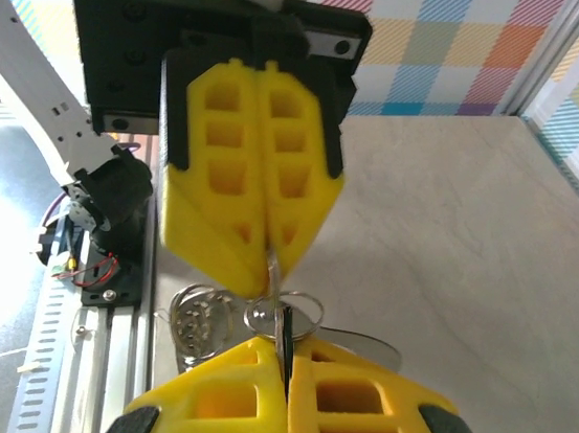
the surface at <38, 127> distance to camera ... 15.4 inches
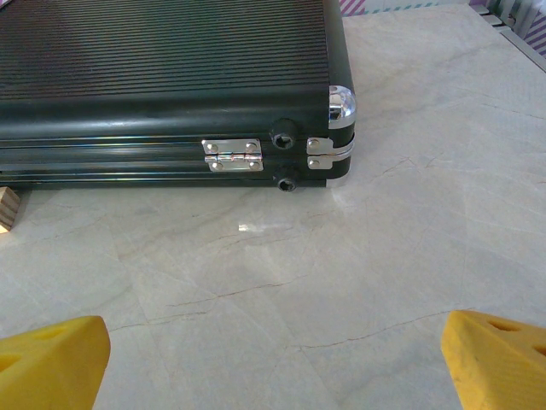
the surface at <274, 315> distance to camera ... 6.5 inches
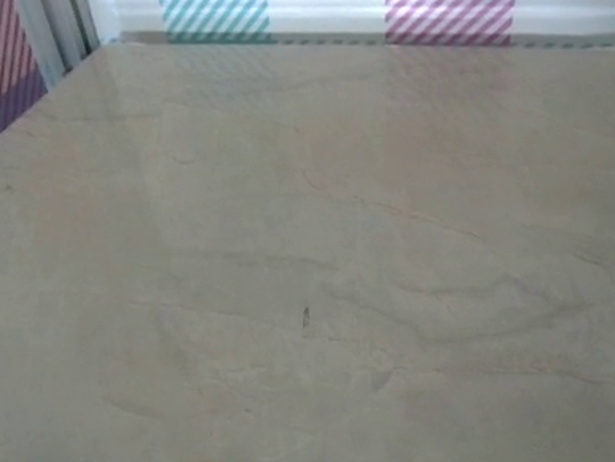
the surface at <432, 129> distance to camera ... 13.6 inches
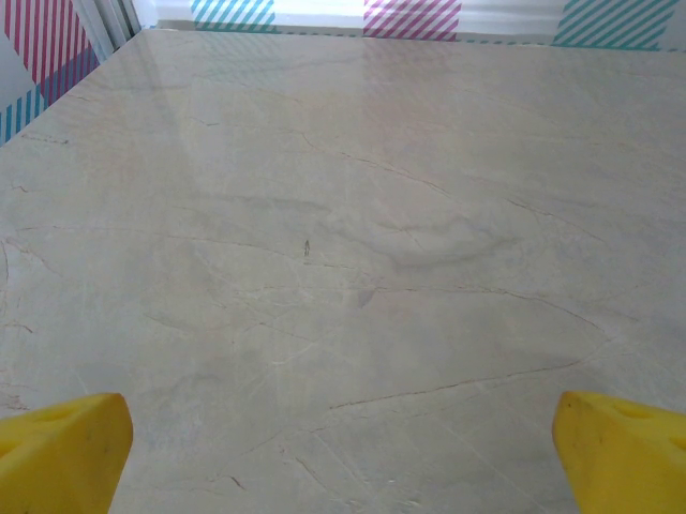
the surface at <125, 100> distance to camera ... 12.5 inches
